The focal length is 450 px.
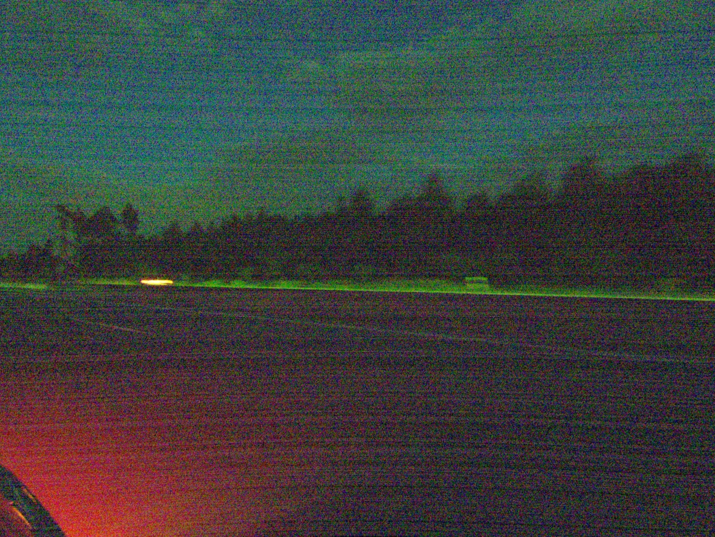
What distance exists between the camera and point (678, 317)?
308 inches

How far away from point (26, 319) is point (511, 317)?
53.6ft

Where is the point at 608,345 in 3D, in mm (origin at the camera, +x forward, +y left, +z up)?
(8197, -4673, -1387)

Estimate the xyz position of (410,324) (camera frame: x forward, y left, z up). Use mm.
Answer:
(11598, -1370, -1411)

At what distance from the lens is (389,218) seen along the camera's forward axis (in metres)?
71.9

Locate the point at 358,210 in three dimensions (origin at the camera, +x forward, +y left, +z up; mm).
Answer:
(74765, -249, 9410)

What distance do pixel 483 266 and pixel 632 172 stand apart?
27121 millimetres

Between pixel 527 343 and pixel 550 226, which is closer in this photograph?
pixel 527 343

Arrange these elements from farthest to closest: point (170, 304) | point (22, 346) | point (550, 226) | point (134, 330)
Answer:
point (550, 226)
point (170, 304)
point (134, 330)
point (22, 346)

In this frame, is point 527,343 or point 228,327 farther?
point 228,327

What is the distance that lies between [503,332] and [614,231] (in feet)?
170

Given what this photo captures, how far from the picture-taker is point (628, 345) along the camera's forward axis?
8019 millimetres

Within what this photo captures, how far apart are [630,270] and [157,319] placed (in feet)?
113

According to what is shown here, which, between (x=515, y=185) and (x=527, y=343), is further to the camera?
(x=515, y=185)

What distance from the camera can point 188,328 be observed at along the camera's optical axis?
12010 mm

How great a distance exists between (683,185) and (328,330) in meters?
44.4

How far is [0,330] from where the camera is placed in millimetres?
12731

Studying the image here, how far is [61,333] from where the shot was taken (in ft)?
38.6

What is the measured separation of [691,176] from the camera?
40.4 metres

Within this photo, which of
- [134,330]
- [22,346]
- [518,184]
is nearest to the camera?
[22,346]

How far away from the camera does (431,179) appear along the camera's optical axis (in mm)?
64896

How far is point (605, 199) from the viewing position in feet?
154

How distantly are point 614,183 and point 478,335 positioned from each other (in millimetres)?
43827
